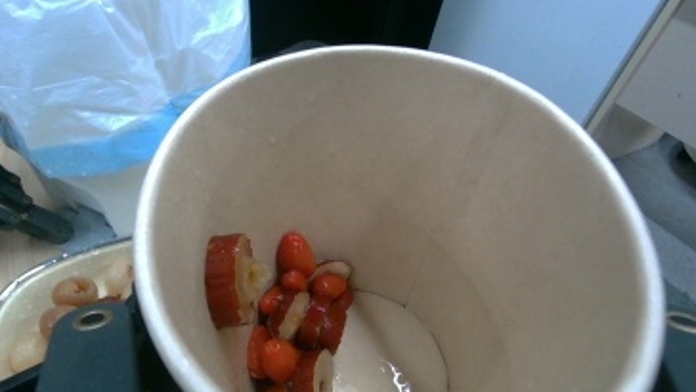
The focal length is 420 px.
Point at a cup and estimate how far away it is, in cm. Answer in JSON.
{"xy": [490, 217], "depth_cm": 10.6}
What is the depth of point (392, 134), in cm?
11.6
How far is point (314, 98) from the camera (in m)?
0.101
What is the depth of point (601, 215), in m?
0.074
